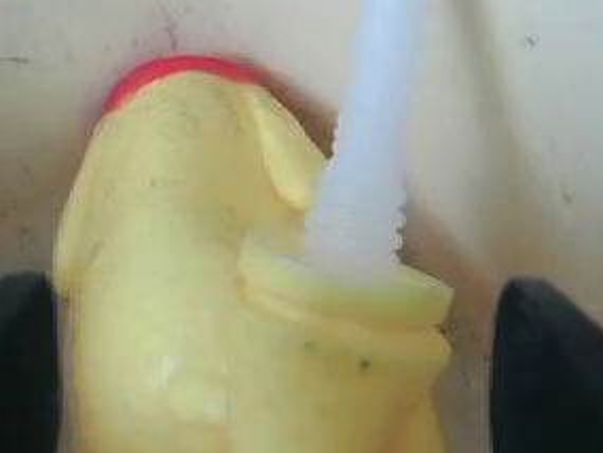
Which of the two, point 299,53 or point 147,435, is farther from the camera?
point 299,53

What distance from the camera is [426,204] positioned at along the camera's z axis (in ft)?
0.888

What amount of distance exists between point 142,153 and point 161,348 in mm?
61

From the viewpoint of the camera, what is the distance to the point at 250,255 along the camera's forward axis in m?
0.181

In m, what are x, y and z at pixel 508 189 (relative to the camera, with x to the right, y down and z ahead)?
(0.045, -0.008, 0.228)

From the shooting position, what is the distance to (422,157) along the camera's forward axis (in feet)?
0.848

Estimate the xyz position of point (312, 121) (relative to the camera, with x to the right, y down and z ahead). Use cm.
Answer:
(0.3, -3.0, 30.2)

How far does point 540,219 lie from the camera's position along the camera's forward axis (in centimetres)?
22.1

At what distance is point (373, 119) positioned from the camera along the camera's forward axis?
0.609ft

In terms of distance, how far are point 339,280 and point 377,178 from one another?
21 millimetres

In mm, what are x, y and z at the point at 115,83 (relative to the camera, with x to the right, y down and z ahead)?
(-53, -40, 293)

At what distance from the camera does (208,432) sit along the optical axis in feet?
0.706

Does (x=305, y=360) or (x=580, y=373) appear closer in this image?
(x=580, y=373)

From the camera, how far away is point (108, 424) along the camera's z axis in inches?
8.87

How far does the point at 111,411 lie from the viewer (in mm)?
224

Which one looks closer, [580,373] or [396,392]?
[580,373]

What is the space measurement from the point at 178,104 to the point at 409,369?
13.0cm

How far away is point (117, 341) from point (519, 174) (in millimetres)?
92

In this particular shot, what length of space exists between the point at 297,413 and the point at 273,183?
0.105m

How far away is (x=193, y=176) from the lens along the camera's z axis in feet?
0.824

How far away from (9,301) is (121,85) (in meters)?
0.190

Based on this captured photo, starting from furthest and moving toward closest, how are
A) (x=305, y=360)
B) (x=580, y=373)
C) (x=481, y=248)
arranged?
(x=481, y=248) → (x=305, y=360) → (x=580, y=373)

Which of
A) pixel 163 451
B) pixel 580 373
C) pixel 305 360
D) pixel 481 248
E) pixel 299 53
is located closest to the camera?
pixel 580 373
